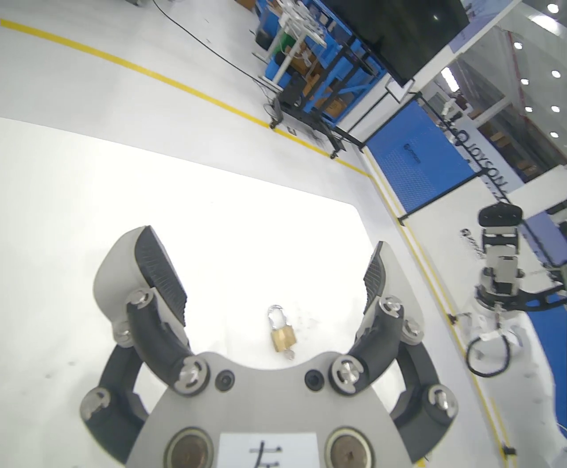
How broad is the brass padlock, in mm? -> 42
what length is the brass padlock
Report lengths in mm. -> 98
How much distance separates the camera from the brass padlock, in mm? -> 371
